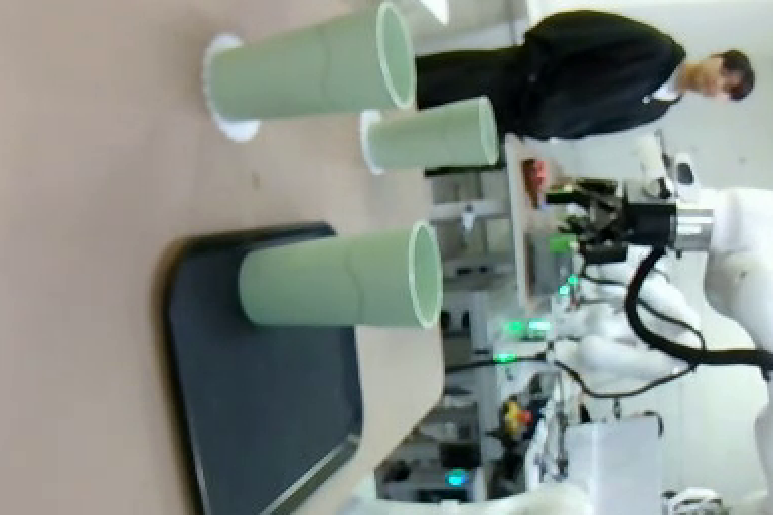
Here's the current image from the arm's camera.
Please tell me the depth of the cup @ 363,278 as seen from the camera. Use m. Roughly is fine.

Approximately 0.57 m.

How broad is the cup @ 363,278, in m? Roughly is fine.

Approximately 0.07 m.

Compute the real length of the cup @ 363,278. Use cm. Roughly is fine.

Approximately 18 cm.

